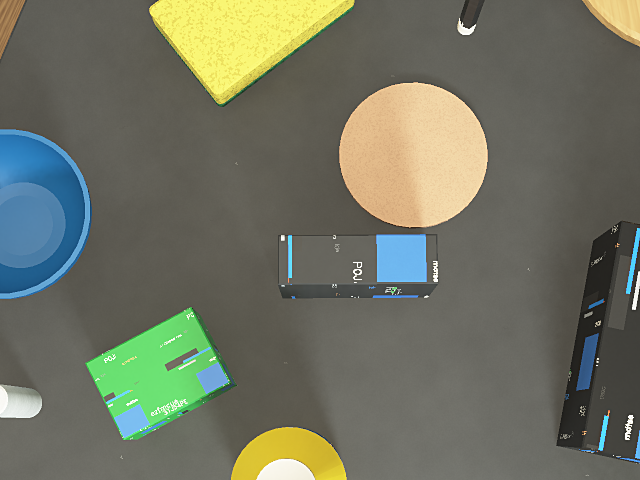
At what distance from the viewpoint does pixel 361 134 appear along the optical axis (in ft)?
2.373

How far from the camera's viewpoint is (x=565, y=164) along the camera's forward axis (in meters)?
0.724

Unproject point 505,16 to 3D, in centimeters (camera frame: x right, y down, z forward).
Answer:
(11.7, -14.1, 73.9)

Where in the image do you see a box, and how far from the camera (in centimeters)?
(357, 266), 64.4 centimeters

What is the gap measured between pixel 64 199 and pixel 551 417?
323mm

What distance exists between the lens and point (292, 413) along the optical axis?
700mm

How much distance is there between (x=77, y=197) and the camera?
703 millimetres

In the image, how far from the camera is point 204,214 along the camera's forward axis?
0.720 metres

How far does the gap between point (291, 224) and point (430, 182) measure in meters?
0.089

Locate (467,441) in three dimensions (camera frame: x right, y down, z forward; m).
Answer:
(0.088, 0.120, 0.697)

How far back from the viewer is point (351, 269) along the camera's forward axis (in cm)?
64.3

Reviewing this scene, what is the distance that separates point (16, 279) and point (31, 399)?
75 mm

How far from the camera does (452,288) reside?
2.335 feet

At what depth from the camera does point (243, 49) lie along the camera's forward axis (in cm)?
70.5

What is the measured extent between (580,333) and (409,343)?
0.102 meters
